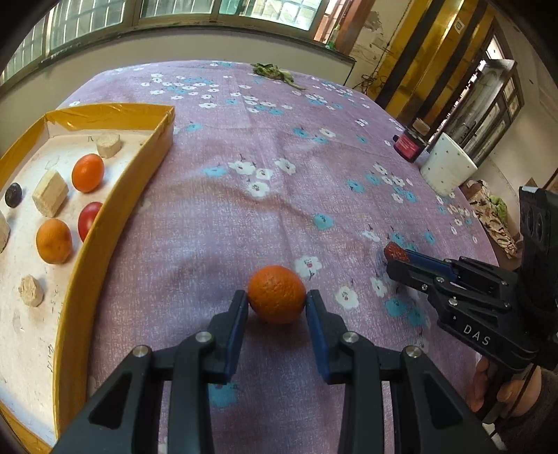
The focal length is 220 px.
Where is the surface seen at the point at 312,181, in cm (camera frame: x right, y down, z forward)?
(3.8, -6.2, 21.5)

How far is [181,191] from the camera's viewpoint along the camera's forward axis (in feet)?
0.539

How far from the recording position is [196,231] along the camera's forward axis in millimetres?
151

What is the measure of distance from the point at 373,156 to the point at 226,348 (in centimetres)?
34.5

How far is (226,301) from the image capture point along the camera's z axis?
13.0 centimetres

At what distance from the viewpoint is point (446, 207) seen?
31.4 centimetres

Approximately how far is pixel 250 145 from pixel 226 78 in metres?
0.285

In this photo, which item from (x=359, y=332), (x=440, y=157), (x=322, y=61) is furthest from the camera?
(x=322, y=61)

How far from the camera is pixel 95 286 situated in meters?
0.091

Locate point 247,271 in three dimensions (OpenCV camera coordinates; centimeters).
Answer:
(-1.9, 2.1, 14.5)

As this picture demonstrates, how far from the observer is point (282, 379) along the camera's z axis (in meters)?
0.111

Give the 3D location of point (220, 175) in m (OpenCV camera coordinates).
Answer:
(-0.049, -0.057, 0.177)

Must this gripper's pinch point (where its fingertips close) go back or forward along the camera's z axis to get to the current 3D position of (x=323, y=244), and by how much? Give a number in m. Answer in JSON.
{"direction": "forward", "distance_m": 0.044}

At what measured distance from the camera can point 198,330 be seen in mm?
115

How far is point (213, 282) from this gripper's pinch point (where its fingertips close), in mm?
41

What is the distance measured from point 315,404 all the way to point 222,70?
600 millimetres

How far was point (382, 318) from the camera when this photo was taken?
0.495 ft

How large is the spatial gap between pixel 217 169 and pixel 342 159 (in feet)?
0.559

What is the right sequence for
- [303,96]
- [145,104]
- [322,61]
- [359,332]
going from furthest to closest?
[322,61]
[303,96]
[145,104]
[359,332]

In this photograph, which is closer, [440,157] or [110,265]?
[110,265]

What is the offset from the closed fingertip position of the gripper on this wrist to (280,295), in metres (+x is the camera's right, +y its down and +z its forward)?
(0.003, -0.006, -0.020)

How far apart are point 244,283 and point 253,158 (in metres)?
0.133

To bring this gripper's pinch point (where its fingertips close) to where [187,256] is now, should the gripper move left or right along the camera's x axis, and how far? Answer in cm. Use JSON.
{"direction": "left", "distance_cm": 6.0}

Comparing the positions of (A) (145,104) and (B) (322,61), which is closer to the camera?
(A) (145,104)

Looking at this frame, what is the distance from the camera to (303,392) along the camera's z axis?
0.109 m

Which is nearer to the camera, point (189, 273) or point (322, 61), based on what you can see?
point (189, 273)

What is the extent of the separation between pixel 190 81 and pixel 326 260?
16.05 inches
